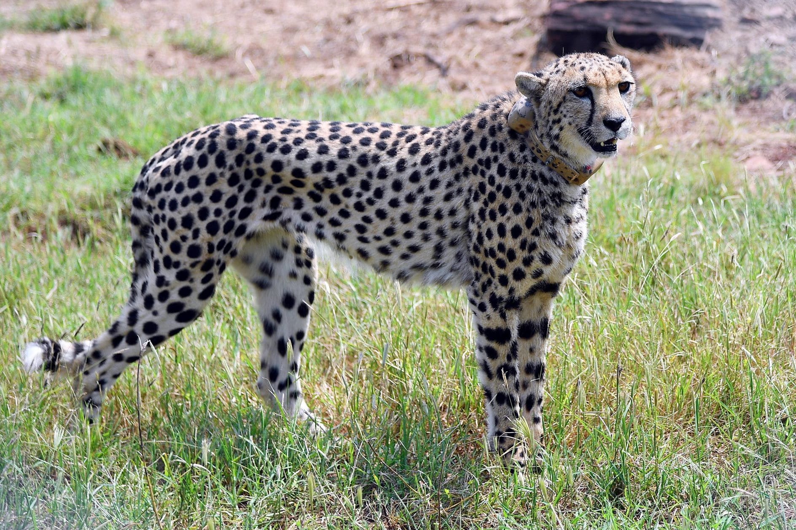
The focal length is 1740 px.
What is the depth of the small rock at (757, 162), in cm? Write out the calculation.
Endpoints: (744, 164), (774, 166)
Actual span ≈ 22.3 cm
Span in pixels = √((774 − 744)² + (166 − 164)²) = 30 px
Distance = focal length × actual span ÷ span in pixels = 1740 × 22.3 ÷ 30 = 1293.4 cm
